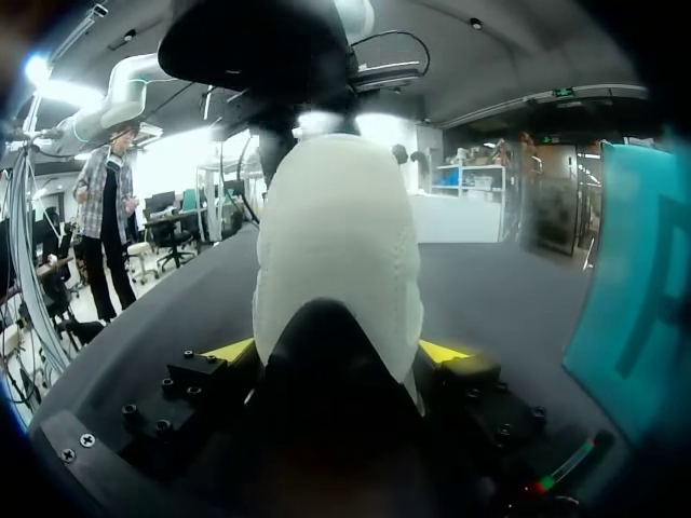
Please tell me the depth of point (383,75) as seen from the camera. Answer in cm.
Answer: 8
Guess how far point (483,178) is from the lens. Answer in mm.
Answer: 2973
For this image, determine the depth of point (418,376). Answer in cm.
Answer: 9
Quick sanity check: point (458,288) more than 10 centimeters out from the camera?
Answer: yes
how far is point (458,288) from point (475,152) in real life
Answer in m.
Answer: 4.02
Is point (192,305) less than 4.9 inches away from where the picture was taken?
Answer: no
